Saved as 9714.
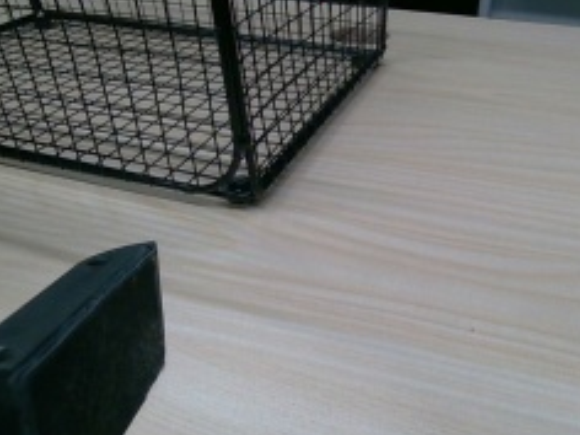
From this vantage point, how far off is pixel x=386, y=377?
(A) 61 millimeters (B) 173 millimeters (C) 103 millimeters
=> B
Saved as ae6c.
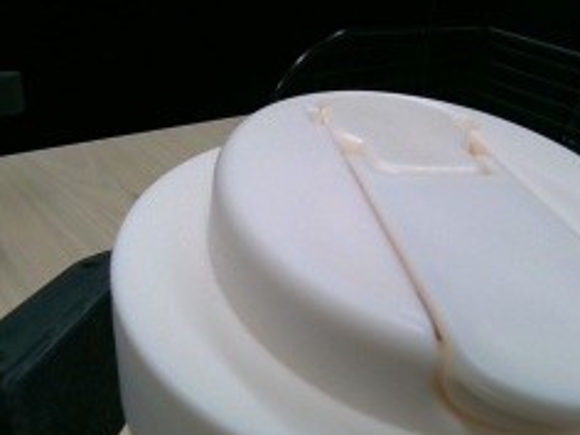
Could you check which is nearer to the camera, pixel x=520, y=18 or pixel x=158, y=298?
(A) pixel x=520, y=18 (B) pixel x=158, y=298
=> B
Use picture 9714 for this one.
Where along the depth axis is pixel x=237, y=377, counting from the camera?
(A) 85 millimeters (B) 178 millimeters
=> B
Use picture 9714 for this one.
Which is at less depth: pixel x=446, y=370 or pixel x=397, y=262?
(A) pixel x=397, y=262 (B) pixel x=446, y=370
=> B
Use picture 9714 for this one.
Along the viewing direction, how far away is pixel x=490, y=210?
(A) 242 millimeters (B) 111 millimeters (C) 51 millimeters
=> A
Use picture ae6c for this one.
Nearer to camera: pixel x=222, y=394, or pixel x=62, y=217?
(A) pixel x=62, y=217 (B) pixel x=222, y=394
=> B
